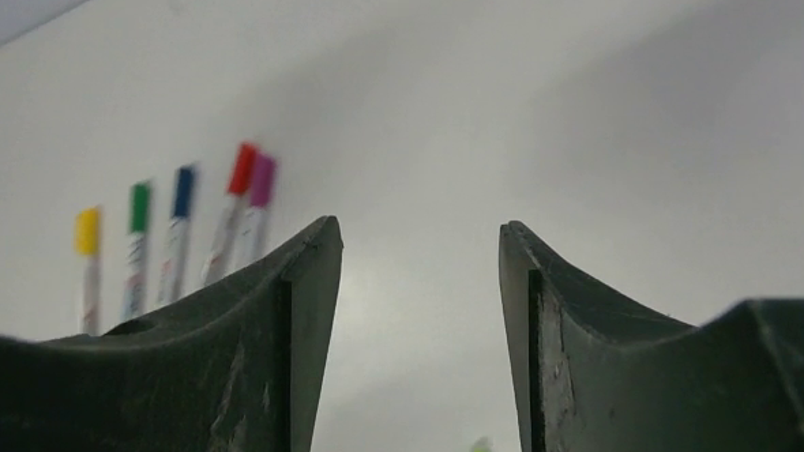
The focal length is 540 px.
### If grasping right here misses the blue-capped pen @ [177, 232], should the retry be further to the left or right in the camera view?
(A) right
(B) left
(B)

### Between the blue-capped pen @ [177, 232] and the image centre, which has the larger pixel x-coordinate, the centre or the object?
(A) the centre
(B) the object
(A)

